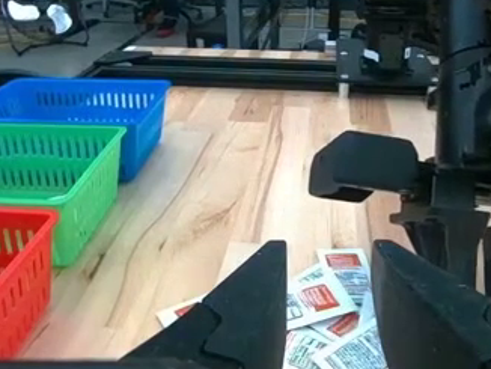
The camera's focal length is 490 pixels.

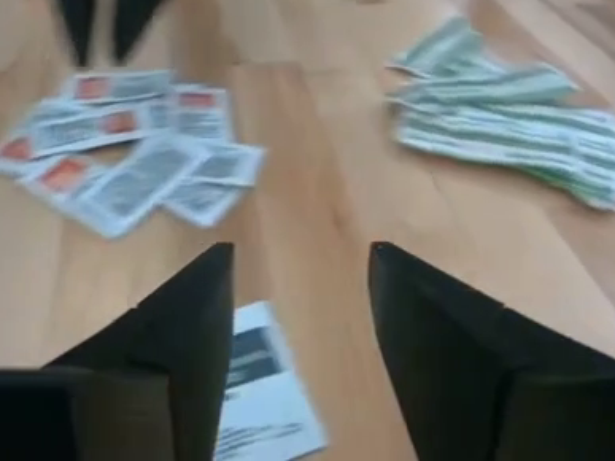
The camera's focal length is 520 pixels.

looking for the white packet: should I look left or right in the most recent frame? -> left
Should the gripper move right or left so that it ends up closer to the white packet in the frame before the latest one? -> right
